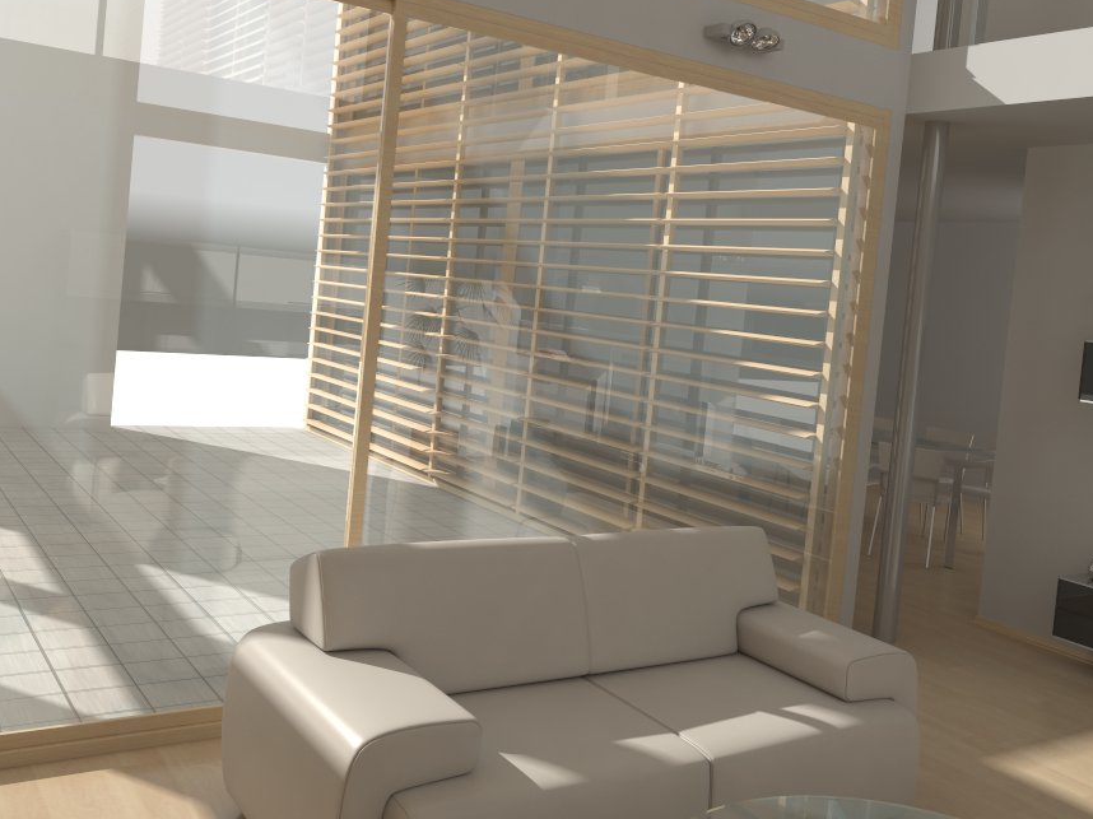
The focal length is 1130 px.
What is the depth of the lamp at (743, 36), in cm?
491.8
